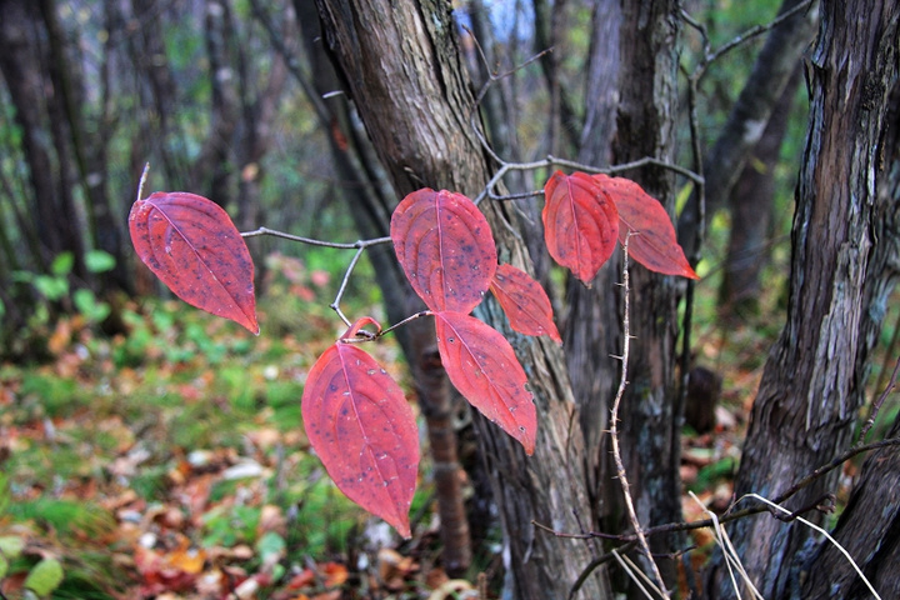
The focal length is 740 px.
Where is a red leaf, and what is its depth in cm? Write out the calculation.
Position in the image: (364, 433)
Edge pixels: (329, 348), (404, 535)
Apparent span = √((404 − 329)² + (535 − 348)²) = 201 px
True span ≈ 7.7 cm
Depth = focal length × true span / apparent span = 740 × 7.7 / 201 = 28.3 cm
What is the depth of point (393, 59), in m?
0.364
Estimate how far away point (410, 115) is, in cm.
37.6
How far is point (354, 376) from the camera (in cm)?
28.7
